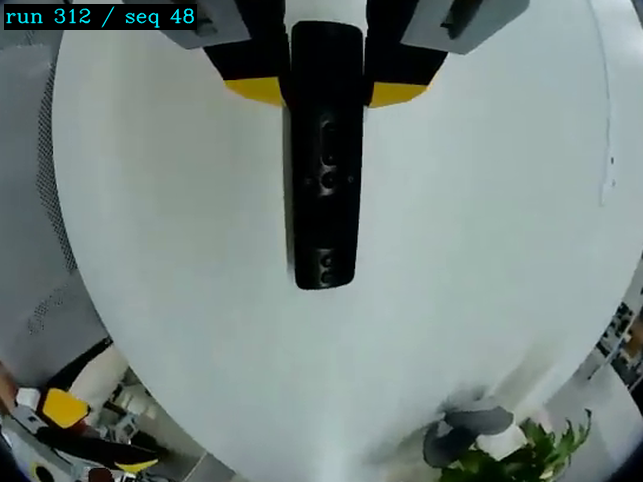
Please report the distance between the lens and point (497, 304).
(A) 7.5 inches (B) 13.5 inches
A
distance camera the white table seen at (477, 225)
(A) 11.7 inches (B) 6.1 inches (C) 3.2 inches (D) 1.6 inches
B
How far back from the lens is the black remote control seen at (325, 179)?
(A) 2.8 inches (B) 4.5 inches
B
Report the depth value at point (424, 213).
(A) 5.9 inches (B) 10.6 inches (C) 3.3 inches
A
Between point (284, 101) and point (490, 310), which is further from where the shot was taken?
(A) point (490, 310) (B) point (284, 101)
A
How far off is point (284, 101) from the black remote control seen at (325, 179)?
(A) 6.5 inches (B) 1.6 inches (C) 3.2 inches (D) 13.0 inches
B
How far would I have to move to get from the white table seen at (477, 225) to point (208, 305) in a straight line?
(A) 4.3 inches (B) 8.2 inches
B
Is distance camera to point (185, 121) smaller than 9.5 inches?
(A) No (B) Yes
B
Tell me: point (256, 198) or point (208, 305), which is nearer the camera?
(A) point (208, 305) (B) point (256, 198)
B
